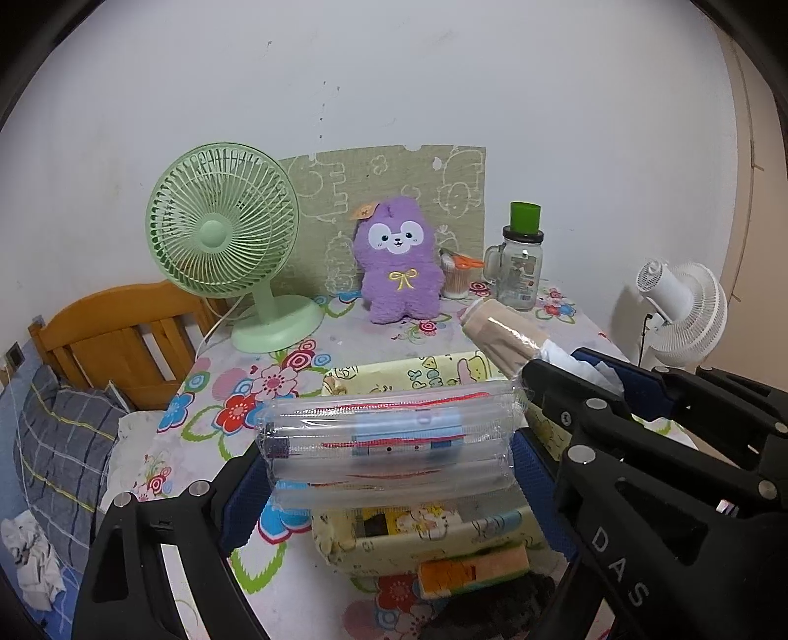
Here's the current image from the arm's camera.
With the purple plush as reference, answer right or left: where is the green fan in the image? Left
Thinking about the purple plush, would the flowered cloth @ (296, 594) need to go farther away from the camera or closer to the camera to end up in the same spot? Farther
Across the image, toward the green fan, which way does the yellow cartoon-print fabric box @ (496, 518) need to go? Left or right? Left
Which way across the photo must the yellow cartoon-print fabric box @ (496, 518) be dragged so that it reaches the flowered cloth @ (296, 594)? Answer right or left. Left
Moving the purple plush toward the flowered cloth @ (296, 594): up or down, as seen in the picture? Down
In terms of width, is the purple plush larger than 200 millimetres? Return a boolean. False
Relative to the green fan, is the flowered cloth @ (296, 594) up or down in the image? Down
